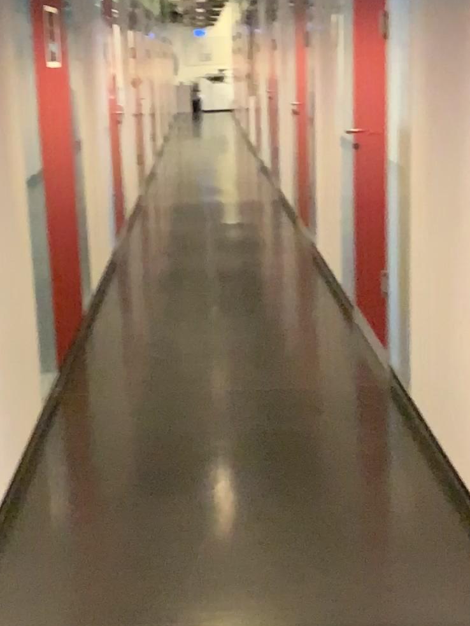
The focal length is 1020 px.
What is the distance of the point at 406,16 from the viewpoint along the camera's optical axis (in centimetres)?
347

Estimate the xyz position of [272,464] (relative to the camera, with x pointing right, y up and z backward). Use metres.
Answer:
(0.13, -0.55, -3.72)

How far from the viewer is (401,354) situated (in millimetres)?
3853

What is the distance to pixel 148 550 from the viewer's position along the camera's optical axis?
10.1ft

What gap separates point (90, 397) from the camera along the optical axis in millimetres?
4474

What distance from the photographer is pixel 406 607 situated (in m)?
2.76

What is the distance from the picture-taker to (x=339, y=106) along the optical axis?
4994 mm

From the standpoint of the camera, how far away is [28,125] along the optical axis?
4.27 metres

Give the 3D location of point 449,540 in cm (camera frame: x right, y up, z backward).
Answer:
(64, -68, -313)

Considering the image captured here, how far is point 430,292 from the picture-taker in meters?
3.48

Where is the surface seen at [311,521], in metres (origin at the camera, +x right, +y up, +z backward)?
(0.24, -0.66, -3.27)

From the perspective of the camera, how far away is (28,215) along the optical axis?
13.8 feet
